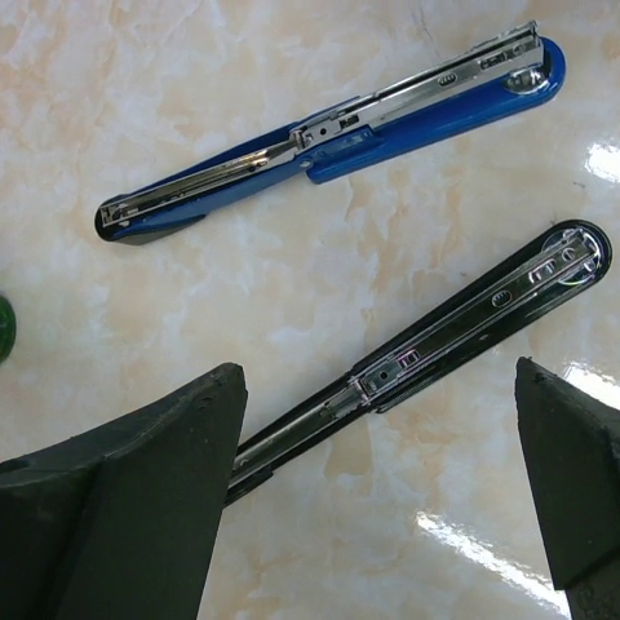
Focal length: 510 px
Straight-line range from the fingertips to the blue stapler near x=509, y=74: 18.6 cm.
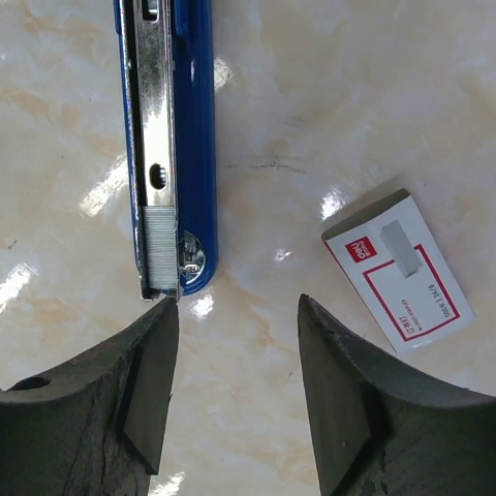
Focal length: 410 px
Straight-line range from the fingertips to the red label: 5.8 cm.
